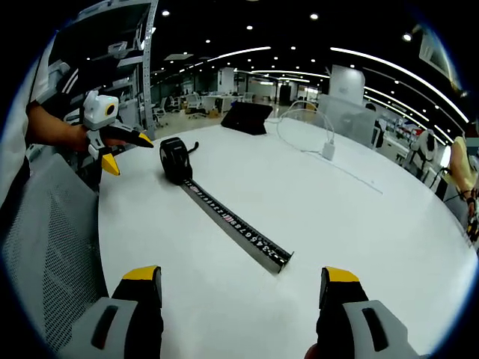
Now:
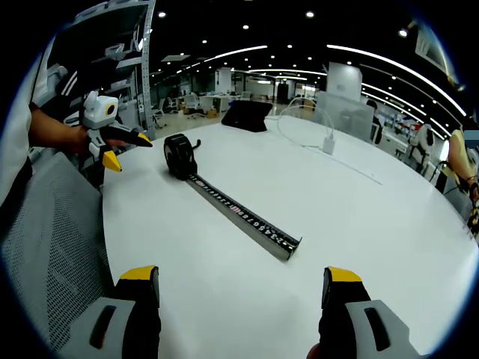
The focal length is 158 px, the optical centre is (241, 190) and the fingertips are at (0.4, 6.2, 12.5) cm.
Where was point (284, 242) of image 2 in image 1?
[276, 255]
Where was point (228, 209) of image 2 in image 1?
[221, 217]
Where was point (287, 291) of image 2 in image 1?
[279, 301]
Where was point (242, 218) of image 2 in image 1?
[234, 228]
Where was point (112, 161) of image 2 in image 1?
[110, 165]
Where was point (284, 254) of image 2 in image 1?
[275, 267]
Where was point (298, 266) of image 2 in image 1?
[290, 279]
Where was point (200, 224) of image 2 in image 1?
[194, 230]
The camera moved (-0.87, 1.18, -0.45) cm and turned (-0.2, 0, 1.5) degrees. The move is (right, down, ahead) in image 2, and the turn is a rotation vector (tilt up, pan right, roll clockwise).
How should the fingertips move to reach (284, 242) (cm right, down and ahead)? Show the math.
Same point in image 1: (276, 255)
Lens distortion: too large to triangulate
Depth ≈ 17.4 cm
Right of the camera ≈ 5.0 cm
Down from the camera ≈ 6.1 cm
From the fingertips = (right, down, depth) - fingertips = (5.0, 6.1, 17.4) - (0.4, 6.2, 12.5) = (4.6, -0.1, 4.9) cm
Between the fingers? no
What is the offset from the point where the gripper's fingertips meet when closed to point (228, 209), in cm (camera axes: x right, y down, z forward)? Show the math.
Same point in image 1: (221, 217)
Lens distortion: small
With the camera's turn undone = (221, 217) rotated by (0.2, 0, -1.5) degrees = (222, 217)
Parallax in y = 217 - 209 = 8 px, too small to triangulate
Depth ≈ 22.6 cm
Right of the camera = (x - centre x) · depth / focal length = (228 - 241) · 22.6 / 158 = -1.9 cm
Down from the camera = (y - centre y) · depth / focal length = (209 - 190) · 22.6 / 158 = 2.7 cm
From the fingertips = (right, down, depth) - fingertips = (-1.9, 2.7, 22.6) - (0.4, 6.2, 12.5) = (-2.3, -3.5, 10.1) cm
Between the fingers? no
